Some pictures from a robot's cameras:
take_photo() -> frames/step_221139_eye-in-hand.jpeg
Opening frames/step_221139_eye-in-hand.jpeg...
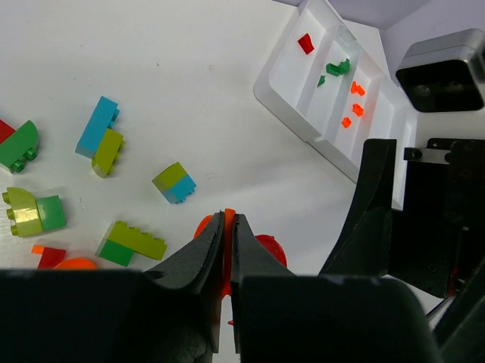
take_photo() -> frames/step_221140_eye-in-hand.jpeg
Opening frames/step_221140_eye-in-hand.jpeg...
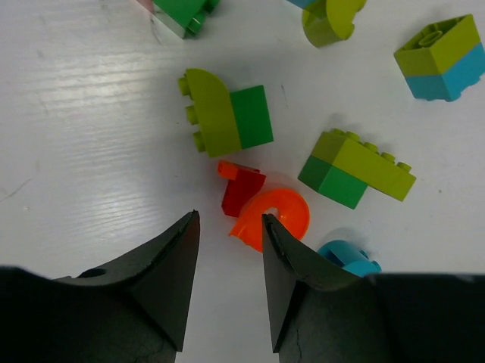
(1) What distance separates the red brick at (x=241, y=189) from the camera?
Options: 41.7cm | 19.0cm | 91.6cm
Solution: 19.0cm
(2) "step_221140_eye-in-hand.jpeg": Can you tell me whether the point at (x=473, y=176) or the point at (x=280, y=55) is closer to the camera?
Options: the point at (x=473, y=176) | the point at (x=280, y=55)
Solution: the point at (x=280, y=55)
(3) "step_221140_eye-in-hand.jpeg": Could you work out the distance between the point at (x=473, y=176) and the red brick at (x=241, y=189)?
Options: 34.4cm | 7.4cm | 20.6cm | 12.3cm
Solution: 20.6cm
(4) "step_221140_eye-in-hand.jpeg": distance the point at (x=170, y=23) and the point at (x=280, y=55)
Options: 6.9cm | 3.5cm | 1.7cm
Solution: 6.9cm
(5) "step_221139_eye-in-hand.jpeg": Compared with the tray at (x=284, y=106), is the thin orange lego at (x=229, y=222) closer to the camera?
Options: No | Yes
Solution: Yes
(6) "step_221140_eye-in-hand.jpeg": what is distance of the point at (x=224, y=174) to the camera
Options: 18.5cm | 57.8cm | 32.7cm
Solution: 18.5cm
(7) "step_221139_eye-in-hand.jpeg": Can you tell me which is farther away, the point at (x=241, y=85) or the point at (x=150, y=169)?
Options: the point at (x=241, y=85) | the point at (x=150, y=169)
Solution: the point at (x=241, y=85)
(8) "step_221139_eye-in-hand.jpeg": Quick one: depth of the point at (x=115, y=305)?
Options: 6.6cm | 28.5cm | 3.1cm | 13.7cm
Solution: 3.1cm
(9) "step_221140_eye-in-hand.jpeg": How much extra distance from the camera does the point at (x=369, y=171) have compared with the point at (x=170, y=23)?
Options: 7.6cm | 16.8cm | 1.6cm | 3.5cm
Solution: 3.5cm
